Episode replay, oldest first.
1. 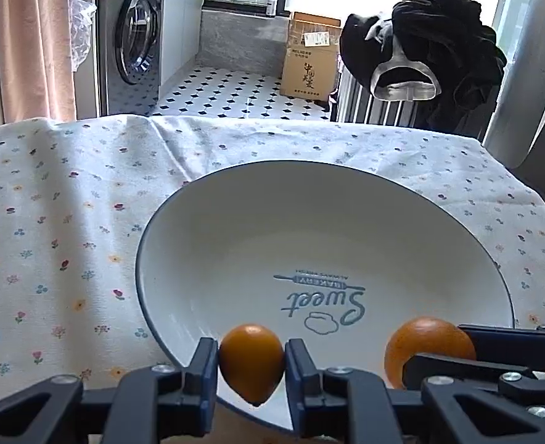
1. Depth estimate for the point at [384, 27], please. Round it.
Its depth is about 110 centimetres.
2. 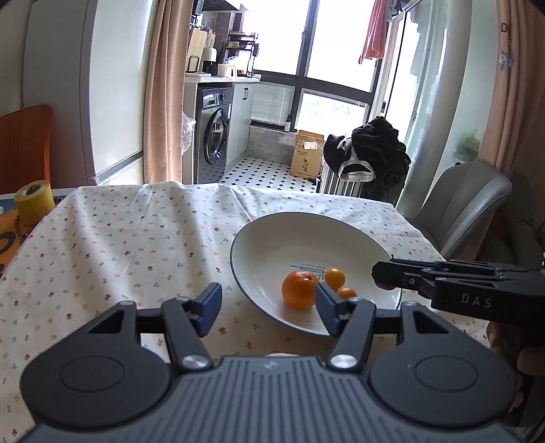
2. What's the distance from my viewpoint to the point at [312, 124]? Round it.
Looks like 265 centimetres.
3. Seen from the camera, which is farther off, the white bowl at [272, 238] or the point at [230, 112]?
The point at [230, 112], I'd say.
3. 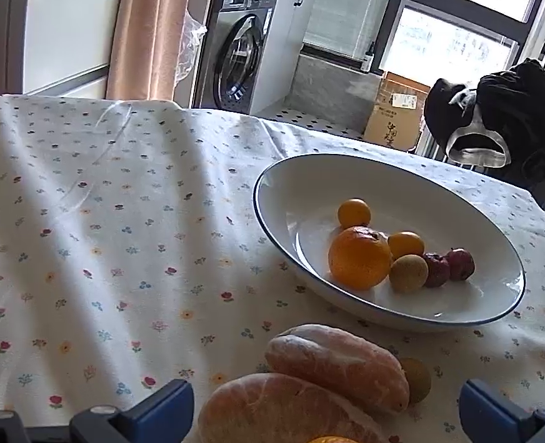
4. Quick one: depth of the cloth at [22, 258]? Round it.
That's 26 centimetres.
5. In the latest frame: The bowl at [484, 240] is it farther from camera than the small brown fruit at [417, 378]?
Yes.
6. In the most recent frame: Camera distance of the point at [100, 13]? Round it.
102 centimetres or so.
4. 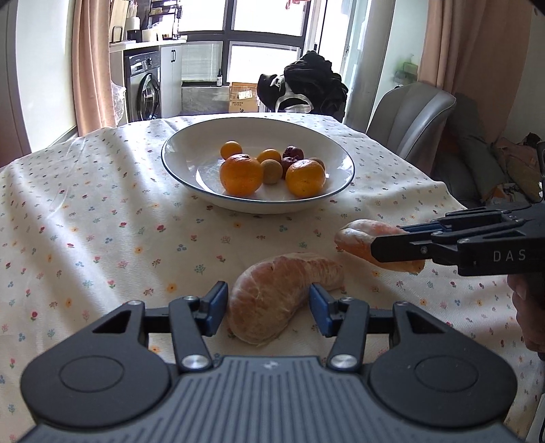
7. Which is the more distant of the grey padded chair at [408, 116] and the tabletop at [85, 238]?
The more distant is the grey padded chair.
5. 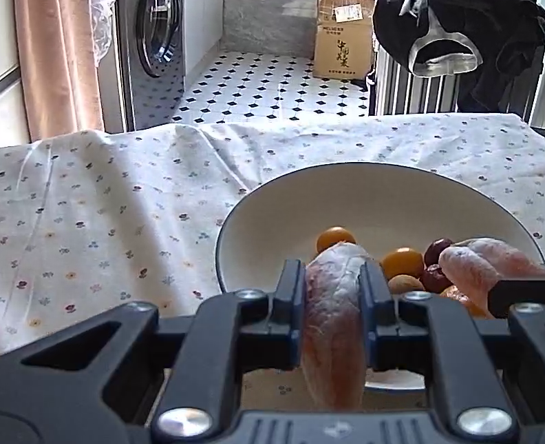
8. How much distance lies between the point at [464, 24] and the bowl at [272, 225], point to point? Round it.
My estimate is 99 centimetres.
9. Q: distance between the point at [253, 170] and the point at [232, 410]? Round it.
I'd say 39 centimetres.
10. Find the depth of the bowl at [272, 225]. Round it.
About 34 centimetres.
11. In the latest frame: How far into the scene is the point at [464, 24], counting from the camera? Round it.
Approximately 109 centimetres.
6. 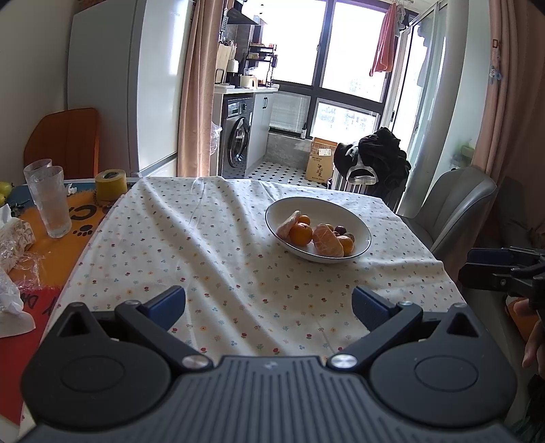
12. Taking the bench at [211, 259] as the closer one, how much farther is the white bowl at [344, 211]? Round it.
The white bowl at [344, 211] is farther by 14 centimetres.
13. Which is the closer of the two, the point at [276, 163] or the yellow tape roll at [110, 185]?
The yellow tape roll at [110, 185], by the look of it.
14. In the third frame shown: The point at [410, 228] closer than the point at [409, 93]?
Yes.
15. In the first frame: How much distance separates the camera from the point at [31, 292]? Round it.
24 centimetres.
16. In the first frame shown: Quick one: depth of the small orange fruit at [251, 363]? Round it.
That's 13 centimetres.
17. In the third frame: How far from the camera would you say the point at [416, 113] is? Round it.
Depth: 237 centimetres.
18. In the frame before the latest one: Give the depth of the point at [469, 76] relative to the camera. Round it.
116 centimetres or so.
